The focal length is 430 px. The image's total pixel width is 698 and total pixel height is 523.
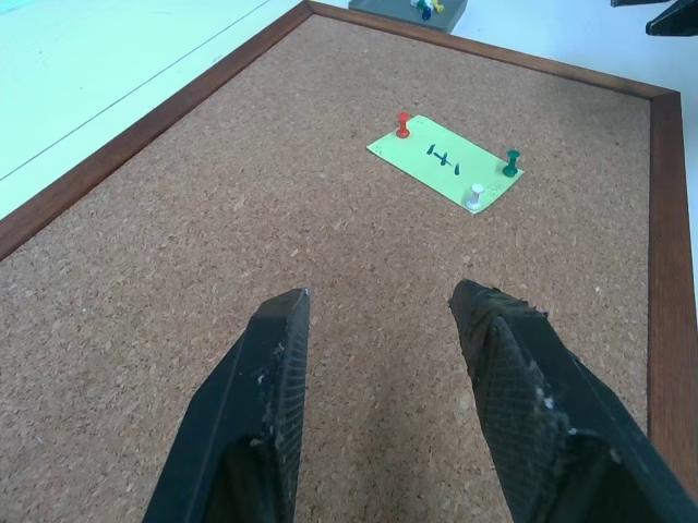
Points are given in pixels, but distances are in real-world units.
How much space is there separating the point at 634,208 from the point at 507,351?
0.194m

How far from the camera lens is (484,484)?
0.444 ft

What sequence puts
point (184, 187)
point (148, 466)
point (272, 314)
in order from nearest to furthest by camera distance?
point (272, 314), point (148, 466), point (184, 187)

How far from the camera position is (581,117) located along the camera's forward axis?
0.887 ft

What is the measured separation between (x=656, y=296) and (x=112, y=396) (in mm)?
221

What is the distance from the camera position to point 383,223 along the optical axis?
204 mm

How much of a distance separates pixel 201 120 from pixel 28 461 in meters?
0.185

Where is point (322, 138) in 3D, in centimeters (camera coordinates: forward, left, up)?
(24.2, 1.5, 7.2)

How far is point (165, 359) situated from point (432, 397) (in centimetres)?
9.7

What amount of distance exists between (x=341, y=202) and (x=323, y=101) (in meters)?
0.090

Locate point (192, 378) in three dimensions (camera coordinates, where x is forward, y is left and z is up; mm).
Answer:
(152, 55, -40)

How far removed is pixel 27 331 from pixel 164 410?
65 mm

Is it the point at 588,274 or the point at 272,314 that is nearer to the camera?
the point at 272,314

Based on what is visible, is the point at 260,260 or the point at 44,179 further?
the point at 44,179

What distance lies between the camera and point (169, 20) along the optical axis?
1.134 feet

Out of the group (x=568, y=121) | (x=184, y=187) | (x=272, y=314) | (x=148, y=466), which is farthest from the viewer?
(x=568, y=121)

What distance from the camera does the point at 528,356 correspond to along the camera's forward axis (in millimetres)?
69

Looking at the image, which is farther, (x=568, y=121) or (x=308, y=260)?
(x=568, y=121)

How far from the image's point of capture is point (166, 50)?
31.2 cm

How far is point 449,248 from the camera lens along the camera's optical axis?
19.7 centimetres

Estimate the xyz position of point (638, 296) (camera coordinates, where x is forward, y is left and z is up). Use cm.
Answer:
(18.6, -12.7, -1.4)

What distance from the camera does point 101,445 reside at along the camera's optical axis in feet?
0.447

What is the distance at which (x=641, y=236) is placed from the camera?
0.208 metres
